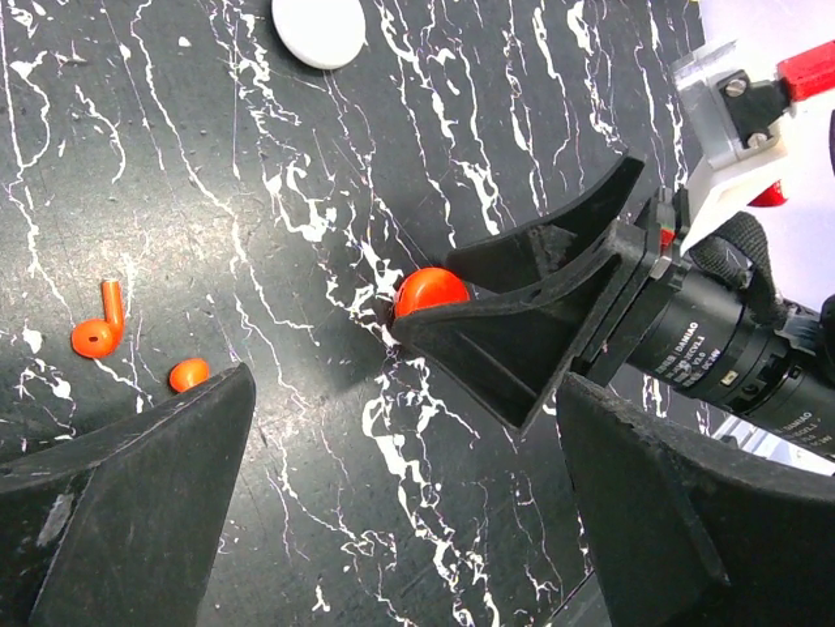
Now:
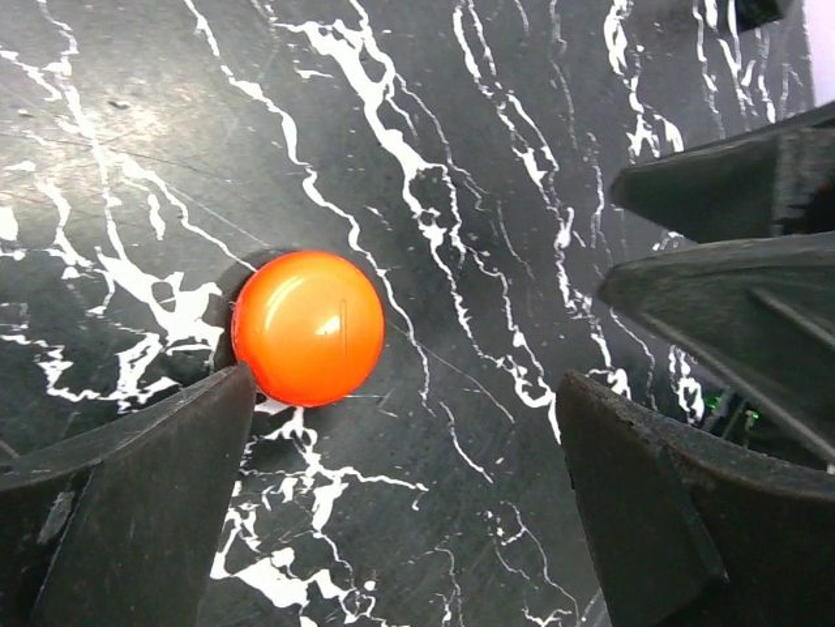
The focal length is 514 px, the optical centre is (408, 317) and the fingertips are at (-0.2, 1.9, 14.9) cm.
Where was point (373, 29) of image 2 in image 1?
[491, 171]
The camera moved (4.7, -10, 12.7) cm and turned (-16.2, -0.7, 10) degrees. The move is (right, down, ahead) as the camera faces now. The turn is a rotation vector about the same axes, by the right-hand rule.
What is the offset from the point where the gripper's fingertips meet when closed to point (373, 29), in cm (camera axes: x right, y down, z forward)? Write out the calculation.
Match in image 1: (491, 171)
Lens distortion: small
With the camera's turn undone = (491, 171) rotated by (16.2, 0.7, -10) degrees = (465, -20)
Shift in x = 465 - 373 = 92 px
Pixels from centre = 465 - 408 = 57 px
Depth = (focal length * move right - pixels from centre * move ahead) / shift = (514 * 4.7 - 57 * 12.7) / 92 = (2415.8 - 723.9) / 92 = 1691.9 / 92 = 18.4 cm
Right of the camera = (x - centre x) * depth / focal length = (373 - 408) * 18.4 / 514 = -1.3 cm
Down from the camera = (y - centre y) * depth / focal length = (29 - 317) * 18.4 / 514 = -10.3 cm
Offset = (right, down, depth) - fingertips = (-1.3, -10.3, 18.4) - (-0.2, 1.9, 14.9) = (-1.1, -12.2, 3.5) cm
If I closed now, would that point be between the fingertips? no
